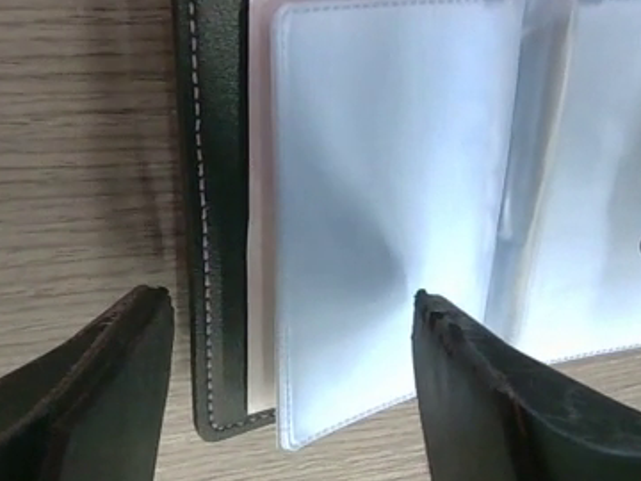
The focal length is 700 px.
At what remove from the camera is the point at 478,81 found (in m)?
0.15

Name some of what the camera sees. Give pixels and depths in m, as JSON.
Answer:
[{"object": "card holder", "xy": [447, 200], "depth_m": 0.154}]

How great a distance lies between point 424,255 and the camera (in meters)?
0.16

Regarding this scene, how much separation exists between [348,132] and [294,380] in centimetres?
5.4

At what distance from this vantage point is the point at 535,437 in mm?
74

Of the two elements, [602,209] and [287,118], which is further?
[602,209]

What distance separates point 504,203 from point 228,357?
0.241 ft

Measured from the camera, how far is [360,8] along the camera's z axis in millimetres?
128

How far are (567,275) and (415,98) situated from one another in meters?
0.07

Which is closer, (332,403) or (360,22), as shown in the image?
(360,22)

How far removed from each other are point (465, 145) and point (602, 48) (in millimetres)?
38

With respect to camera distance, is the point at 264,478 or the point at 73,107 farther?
the point at 264,478

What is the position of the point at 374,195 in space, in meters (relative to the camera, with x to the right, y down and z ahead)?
(0.011, -0.009, 0.145)

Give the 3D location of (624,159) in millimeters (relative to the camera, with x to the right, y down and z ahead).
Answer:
(72, -19, 167)

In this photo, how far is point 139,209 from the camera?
0.15 meters

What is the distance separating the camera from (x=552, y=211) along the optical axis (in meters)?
0.17

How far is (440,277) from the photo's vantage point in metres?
0.16

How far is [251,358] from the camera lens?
0.16 meters
